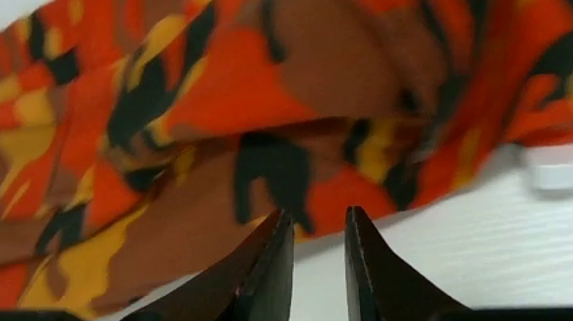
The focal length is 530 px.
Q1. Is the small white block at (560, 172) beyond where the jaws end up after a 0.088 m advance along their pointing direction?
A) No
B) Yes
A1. A

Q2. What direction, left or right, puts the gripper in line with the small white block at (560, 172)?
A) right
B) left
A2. A

